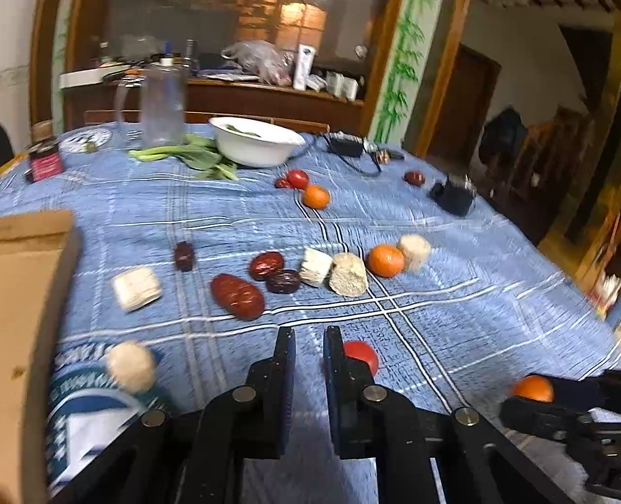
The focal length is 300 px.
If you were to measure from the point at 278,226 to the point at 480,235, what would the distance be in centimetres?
32.0

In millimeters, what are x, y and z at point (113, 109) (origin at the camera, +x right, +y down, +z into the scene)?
(-738, -542, 849)

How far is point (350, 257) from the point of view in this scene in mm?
249

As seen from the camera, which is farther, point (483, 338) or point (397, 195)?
point (397, 195)

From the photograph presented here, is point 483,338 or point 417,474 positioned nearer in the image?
point 417,474

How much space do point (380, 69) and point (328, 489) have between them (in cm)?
111.4

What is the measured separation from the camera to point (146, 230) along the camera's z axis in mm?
259

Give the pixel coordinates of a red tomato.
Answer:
(362, 355)

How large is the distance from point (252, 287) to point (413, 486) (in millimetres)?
173

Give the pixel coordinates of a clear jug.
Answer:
[162,105]

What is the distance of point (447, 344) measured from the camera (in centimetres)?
22.1

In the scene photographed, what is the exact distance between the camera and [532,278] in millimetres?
336

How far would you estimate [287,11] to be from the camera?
2.831 ft

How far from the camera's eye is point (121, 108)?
14.09 inches

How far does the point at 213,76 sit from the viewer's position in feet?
2.832

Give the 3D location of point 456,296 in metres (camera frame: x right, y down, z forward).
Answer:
(0.148, 0.045, 0.274)

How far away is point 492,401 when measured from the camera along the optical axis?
175 millimetres

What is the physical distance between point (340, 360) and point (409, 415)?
0.032 meters

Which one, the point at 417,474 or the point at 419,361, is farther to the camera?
the point at 419,361

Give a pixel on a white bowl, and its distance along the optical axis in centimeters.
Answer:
(256,142), 39.0 centimeters

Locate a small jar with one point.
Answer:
[43, 159]
